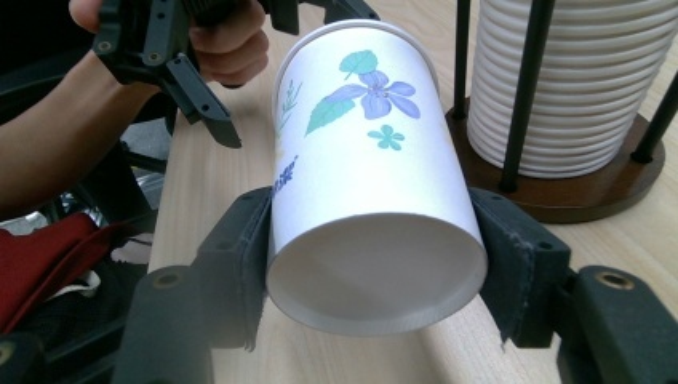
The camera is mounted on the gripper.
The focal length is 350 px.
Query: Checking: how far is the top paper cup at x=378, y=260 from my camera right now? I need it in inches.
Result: Roughly 2.7in from the viewpoint.
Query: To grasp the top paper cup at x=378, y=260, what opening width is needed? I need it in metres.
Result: 0.041m, roughly.
